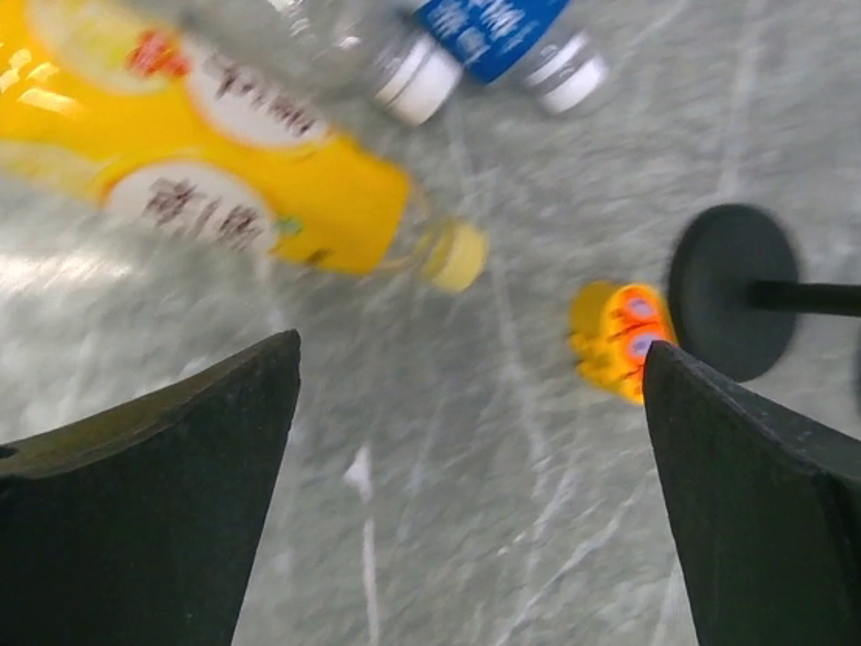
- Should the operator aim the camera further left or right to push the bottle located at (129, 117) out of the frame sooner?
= right
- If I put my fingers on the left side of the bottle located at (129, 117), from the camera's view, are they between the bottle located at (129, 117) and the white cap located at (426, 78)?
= no
